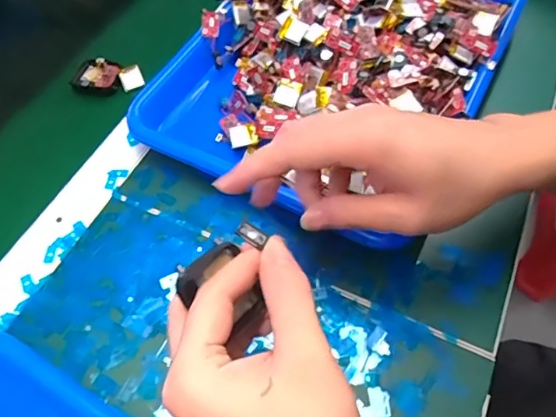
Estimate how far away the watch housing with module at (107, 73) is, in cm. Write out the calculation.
Endpoints: (71, 80), (144, 84)
True span: about 7.0 cm
Span in the image = sqrt((144 - 71)^2 + (84 - 80)^2) = 73 px
Focal length: about 480 px
Distance = focal length * true span / span in the image = 480 * 7.0 / 73 = 46.0 cm
